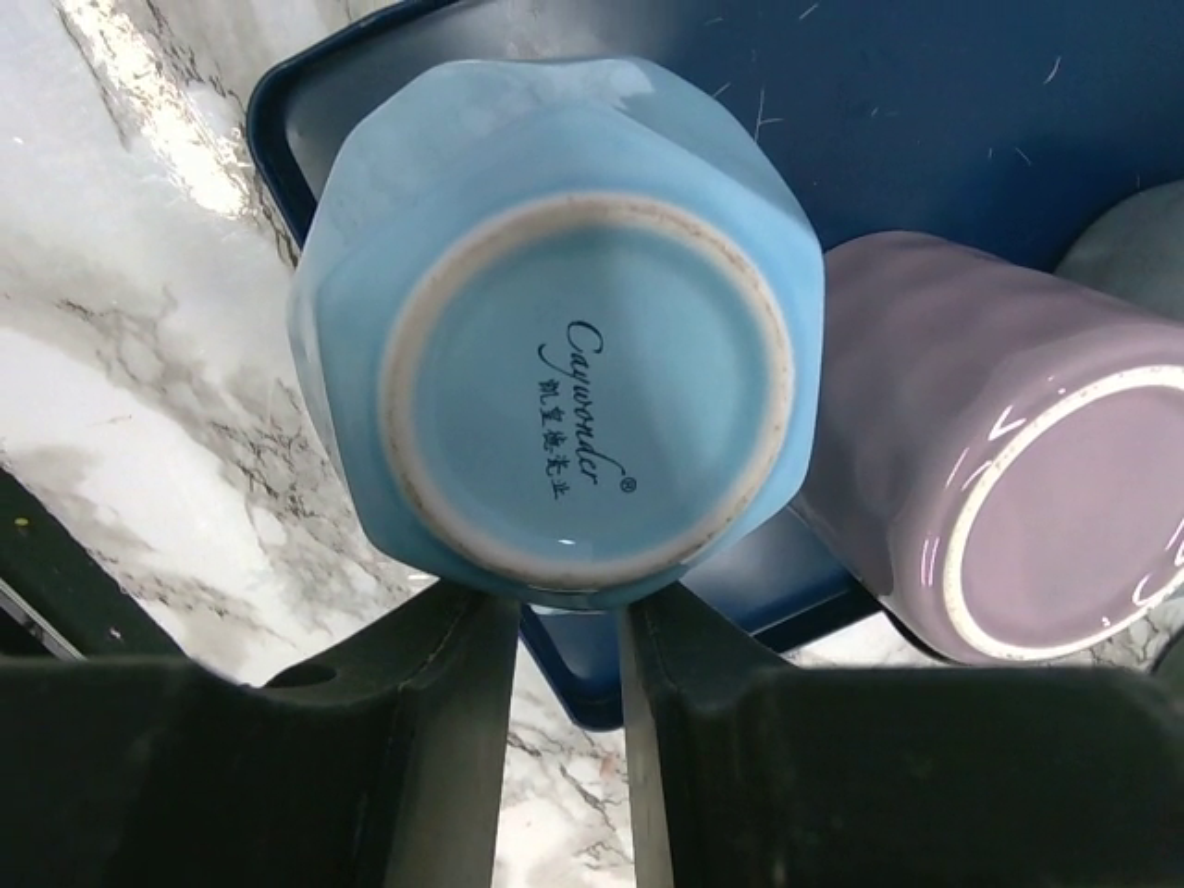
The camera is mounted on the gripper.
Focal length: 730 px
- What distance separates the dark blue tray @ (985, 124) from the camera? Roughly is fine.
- 8 in
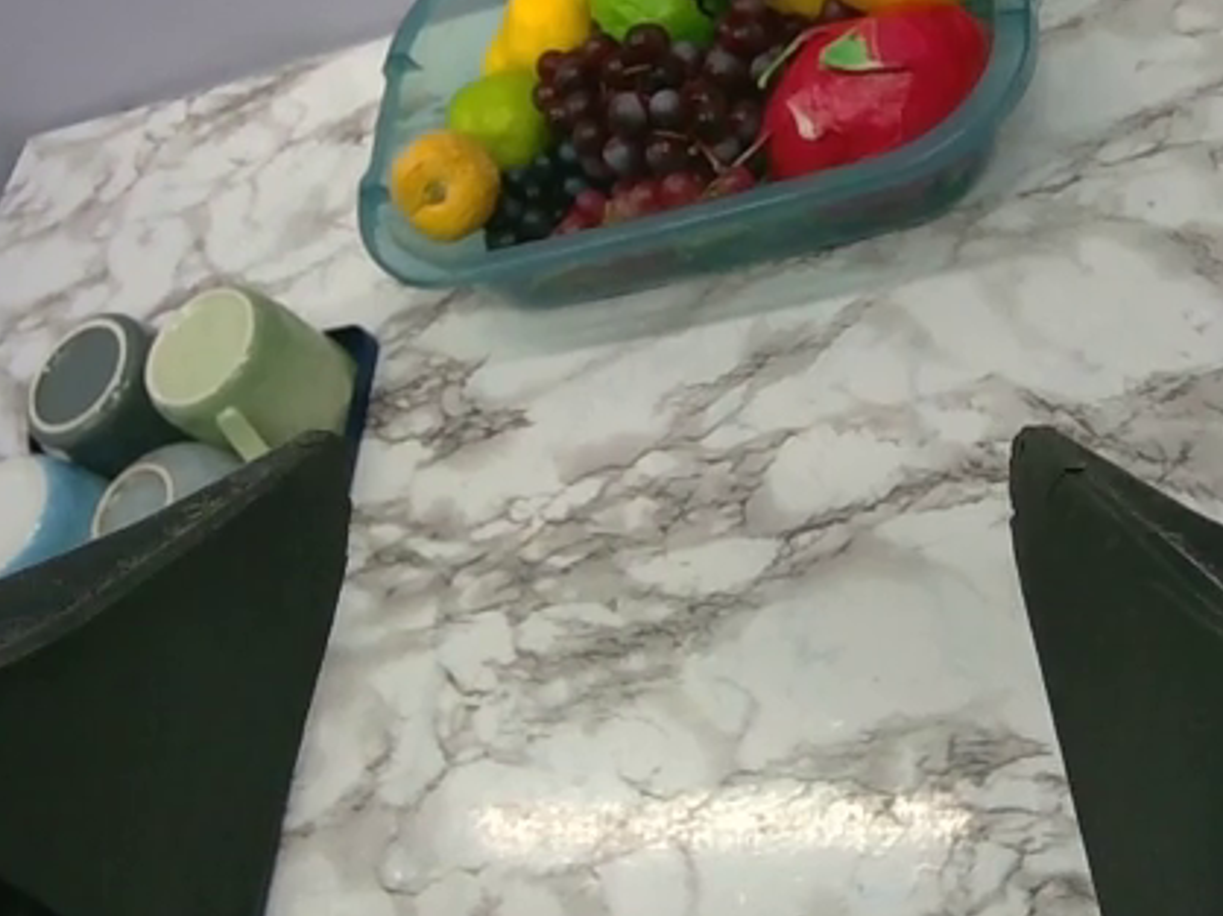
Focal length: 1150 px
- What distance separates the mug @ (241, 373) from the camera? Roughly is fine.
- 24 in
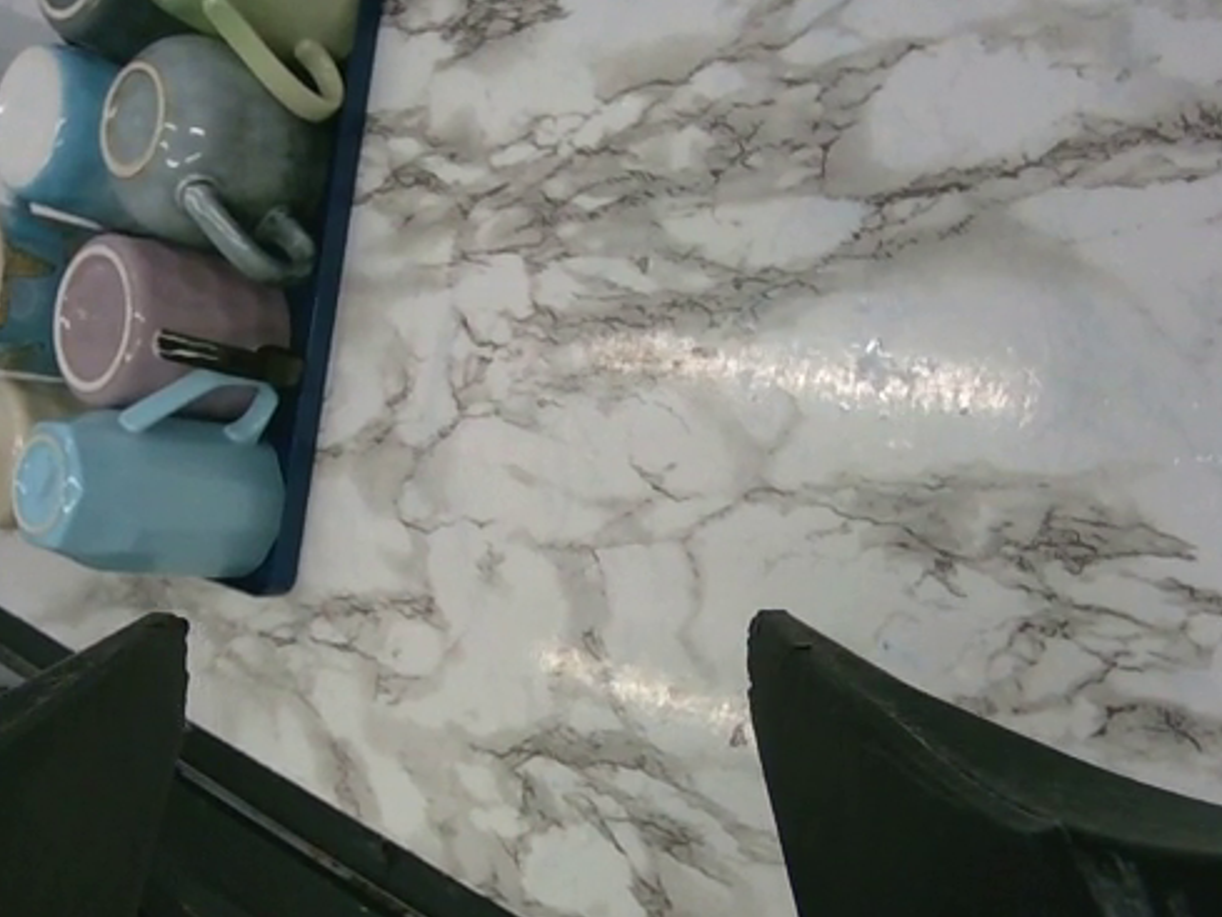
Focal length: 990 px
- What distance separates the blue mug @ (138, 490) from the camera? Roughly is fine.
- 17 in
